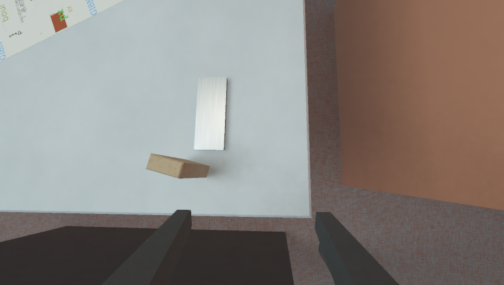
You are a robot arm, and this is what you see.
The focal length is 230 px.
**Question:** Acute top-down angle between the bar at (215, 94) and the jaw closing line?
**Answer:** 89 deg

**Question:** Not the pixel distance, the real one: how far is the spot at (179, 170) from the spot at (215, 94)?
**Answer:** 88 millimeters

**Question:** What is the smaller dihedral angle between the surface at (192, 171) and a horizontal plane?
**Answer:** 90 deg

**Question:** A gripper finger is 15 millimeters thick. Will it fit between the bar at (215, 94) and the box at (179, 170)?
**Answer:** no

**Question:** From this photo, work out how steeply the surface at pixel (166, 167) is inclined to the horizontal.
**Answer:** 0 deg

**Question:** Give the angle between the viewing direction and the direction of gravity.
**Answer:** 10 deg

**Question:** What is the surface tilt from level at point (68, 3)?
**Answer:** 0 deg

